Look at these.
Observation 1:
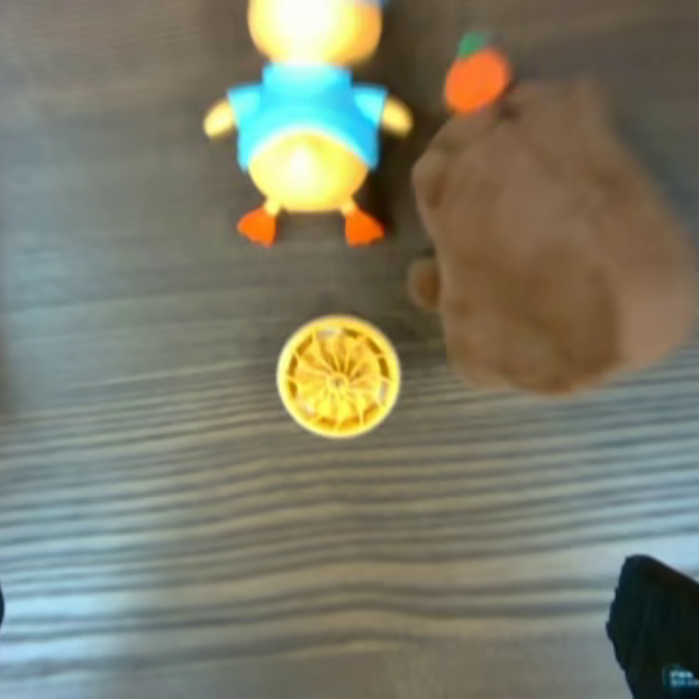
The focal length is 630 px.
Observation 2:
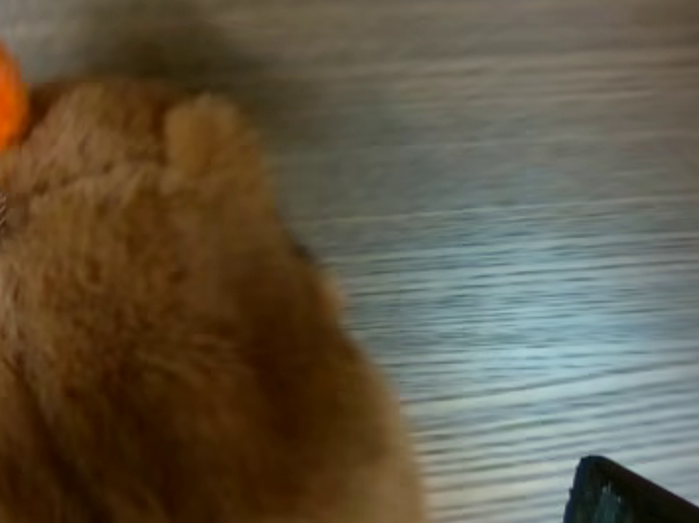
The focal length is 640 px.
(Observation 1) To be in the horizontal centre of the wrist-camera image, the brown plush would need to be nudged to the left.
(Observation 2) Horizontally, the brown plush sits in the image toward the left.
